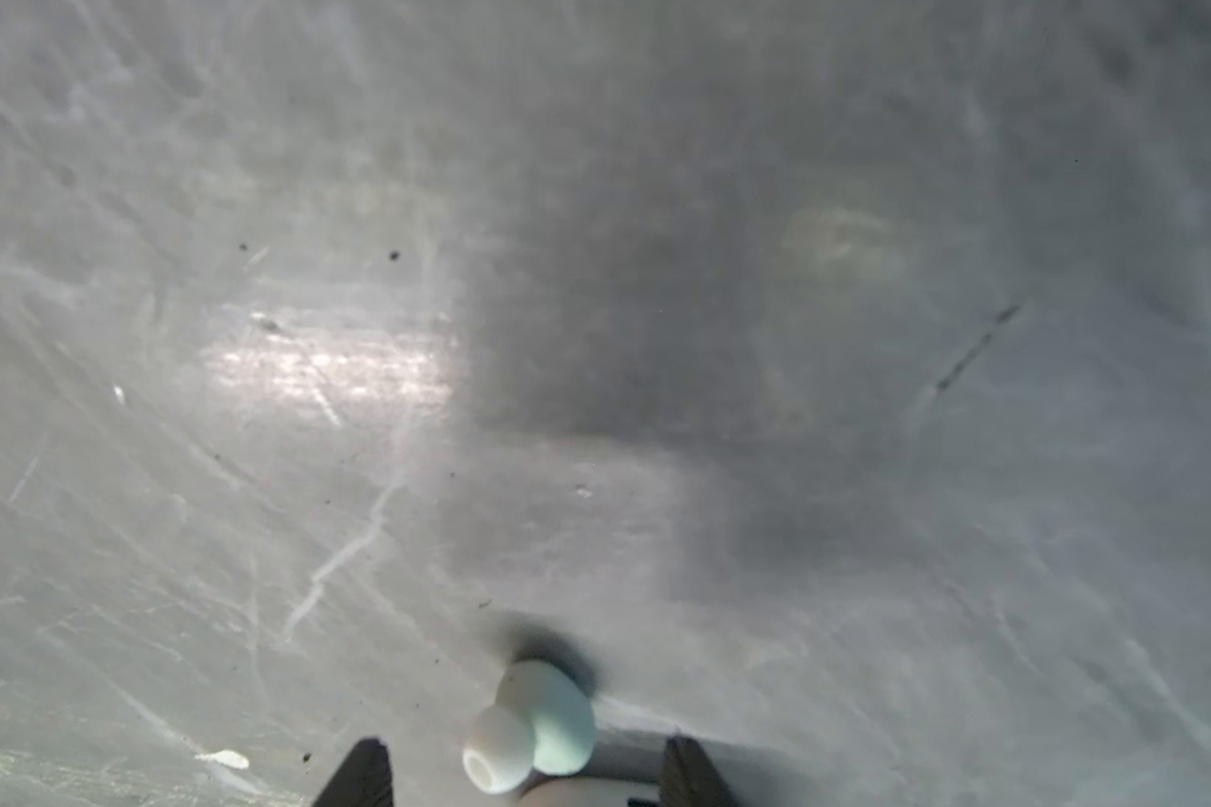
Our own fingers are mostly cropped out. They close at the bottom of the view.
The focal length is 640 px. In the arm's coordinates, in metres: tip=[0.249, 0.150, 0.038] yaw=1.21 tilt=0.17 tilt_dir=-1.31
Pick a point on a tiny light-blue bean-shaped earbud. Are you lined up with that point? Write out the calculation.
Tiny light-blue bean-shaped earbud: at (553, 716)
Spot straight below the gripper: (538, 617)
Gap right in the image ≈ 0.004 m
Gap up in the image ≈ -0.013 m
Image right, in the arm's axes = (cos(yaw), sin(yaw)) = (cos(1.21), sin(1.21)) = (0.353, 0.936)
Image up, in the arm's axes = (-sin(yaw), cos(yaw)) = (-0.936, 0.353)
Move = gap right × image right + gap up × image up = 0.004 × (0.353, 0.936) + (-0.013) × (-0.936, 0.353) = (0.014, -0.001) m
Goal = tip + move = (0.249, 0.150) + (0.014, -0.001) = (0.263, 0.149) m
Length of the move = √(0.014² + (-0.001)²) = 0.014 m
Lined up (within 0.02 m)? 0.014 < 0.02, so yes
